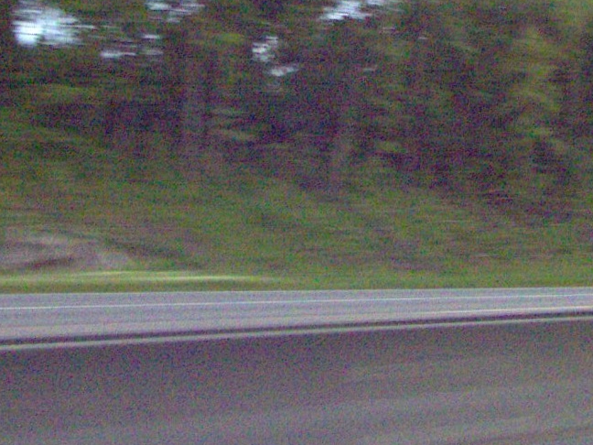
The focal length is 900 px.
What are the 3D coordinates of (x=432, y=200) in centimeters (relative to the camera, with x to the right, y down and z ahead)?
(1107, -171, 7423)

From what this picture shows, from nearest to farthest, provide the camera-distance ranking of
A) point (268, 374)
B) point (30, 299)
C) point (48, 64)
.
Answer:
point (268, 374)
point (30, 299)
point (48, 64)

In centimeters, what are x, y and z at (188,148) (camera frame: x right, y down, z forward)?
(-847, -551, 6980)

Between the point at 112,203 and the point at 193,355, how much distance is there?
51252mm

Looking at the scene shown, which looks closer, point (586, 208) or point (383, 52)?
point (383, 52)

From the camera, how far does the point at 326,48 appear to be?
67.7 meters

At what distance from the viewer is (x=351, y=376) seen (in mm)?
5847

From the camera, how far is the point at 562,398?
6.81 metres

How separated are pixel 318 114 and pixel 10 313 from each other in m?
55.1

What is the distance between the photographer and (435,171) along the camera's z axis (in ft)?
253

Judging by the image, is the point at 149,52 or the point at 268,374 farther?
the point at 149,52

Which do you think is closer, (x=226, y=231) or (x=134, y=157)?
(x=226, y=231)

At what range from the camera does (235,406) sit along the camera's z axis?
17.7 ft

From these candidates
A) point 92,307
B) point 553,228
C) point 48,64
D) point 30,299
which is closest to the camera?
point 92,307

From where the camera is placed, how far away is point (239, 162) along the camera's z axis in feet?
230

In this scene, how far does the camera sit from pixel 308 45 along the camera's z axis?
6645cm

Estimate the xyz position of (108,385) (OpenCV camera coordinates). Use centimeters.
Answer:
(-104, 86, 490)

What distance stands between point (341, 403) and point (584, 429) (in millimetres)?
2112

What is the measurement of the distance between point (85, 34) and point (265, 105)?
69.2 feet

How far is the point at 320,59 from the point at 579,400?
63.0m

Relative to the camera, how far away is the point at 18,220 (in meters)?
48.3

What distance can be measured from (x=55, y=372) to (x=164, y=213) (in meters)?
51.8

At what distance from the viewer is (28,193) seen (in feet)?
173
